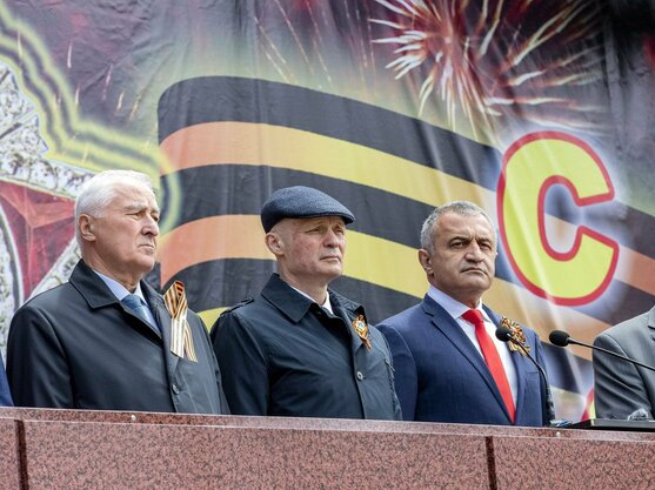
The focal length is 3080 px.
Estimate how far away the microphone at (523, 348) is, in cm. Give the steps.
Opposite edges: (500, 319), (555, 418)
Real size across the view ~ 27.0 cm
Size in the image = sqrt((555 - 500)**2 + (418 - 319)**2) = 113 px
Depth = focal length * real size / size in the image = 3080 * 27.0 / 113 = 735.9 cm
